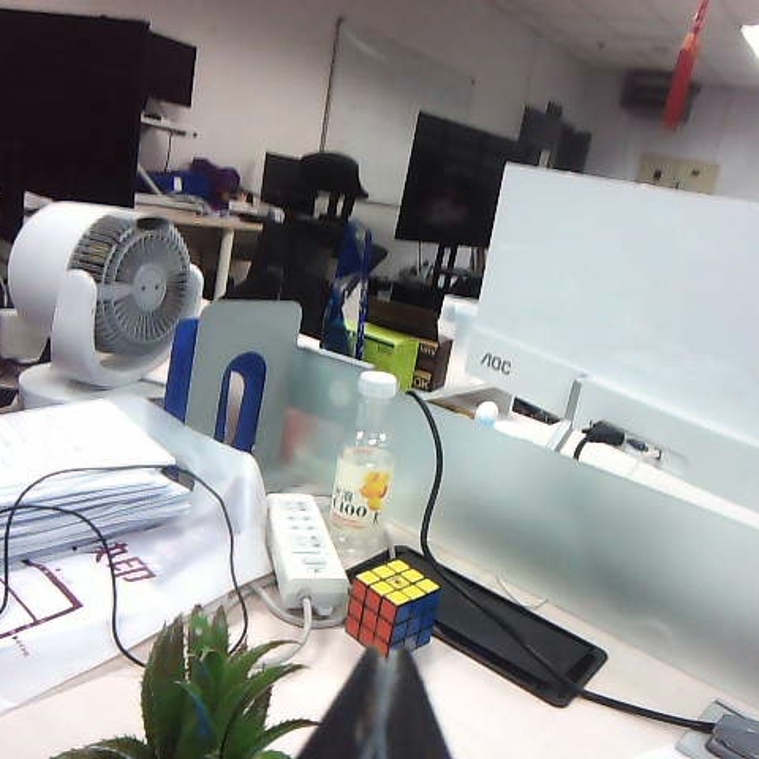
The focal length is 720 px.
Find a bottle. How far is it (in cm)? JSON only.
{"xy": [366, 467], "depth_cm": 76.4}
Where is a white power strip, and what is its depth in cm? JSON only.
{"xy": [305, 560], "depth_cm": 67.9}
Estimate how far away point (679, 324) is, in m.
0.821
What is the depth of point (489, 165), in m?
4.623
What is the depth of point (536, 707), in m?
0.609
